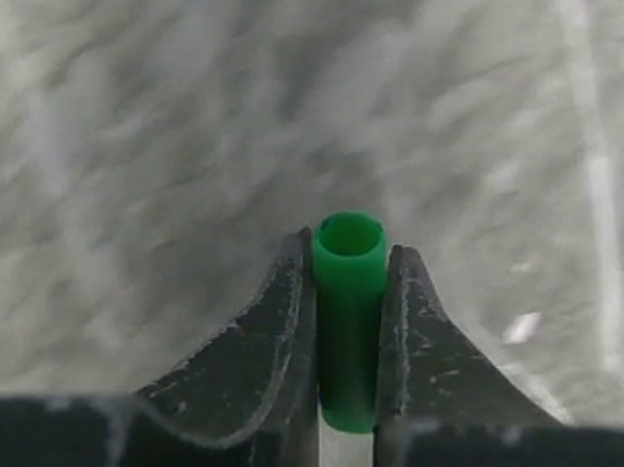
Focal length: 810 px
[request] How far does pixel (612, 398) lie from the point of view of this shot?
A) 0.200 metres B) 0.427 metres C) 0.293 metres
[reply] A
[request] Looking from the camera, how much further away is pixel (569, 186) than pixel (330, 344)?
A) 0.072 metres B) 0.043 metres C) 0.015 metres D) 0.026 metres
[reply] B
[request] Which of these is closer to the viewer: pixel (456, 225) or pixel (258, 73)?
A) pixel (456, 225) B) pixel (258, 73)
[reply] B
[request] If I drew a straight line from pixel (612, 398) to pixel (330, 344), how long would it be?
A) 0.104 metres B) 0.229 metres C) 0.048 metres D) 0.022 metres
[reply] A
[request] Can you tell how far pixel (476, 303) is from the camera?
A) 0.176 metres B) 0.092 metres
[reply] A
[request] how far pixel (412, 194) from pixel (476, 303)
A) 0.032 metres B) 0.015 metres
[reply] A
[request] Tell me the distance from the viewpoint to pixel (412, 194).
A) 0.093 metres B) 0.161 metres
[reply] B
